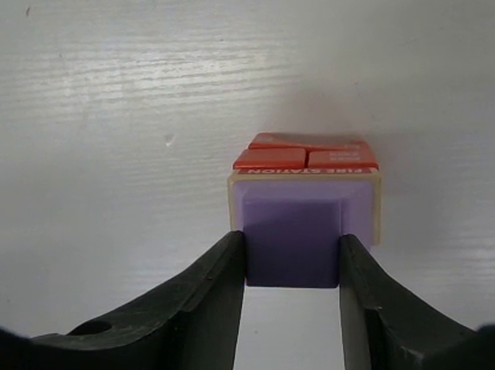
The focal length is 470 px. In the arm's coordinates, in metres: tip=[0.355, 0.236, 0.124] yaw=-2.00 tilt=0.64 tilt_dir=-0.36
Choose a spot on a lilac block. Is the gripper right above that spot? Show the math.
Lilac block: pixel (292, 221)
Going straight down, the gripper lands at: (291, 244)
Gap right in the image ≈ 0.001 m
Gap up in the image ≈ 0.009 m
Image right, in the arm's axes = (cos(yaw), sin(yaw)) = (cos(-2.00), sin(-2.00)) = (-0.416, -0.909)
Image up, in the arm's axes = (-sin(yaw), cos(yaw)) = (0.909, -0.416)
Move = gap right · image right + gap up · image up = 0.001 · (-0.416, -0.909) + 0.009 · (0.909, -0.416) = (0.008, -0.005) m
Target = tip + move = (0.355, 0.236) + (0.008, -0.005) = (0.363, 0.231) m
Length of the move = √(0.008² + (-0.005)²) = 0.009 m
Lined up (within 0.02 m)? 0.009 < 0.02, so yes
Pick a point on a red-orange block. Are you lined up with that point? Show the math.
Red-orange block: pixel (253, 158)
Going straight down, the gripper lands at: (291, 244)
Gap right in the image ≈ -0.021 m
Gap up in the image ≈ 0.019 m
Image right, in the arm's axes = (cos(yaw), sin(yaw)) = (cos(-2.00), sin(-2.00)) = (-0.416, -0.909)
Image up, in the arm's axes = (-sin(yaw), cos(yaw)) = (0.909, -0.416)
Move = gap right · image right + gap up · image up = -0.021 · (-0.416, -0.909) + 0.019 · (0.909, -0.416) = (0.026, 0.011) m
Target = tip + move = (0.355, 0.236) + (0.026, 0.011) = (0.381, 0.247) m
Length of the move = √(0.026² + 0.011²) = 0.028 m
Lined up (within 0.02 m)? 0.028 ≥ 0.02, so no
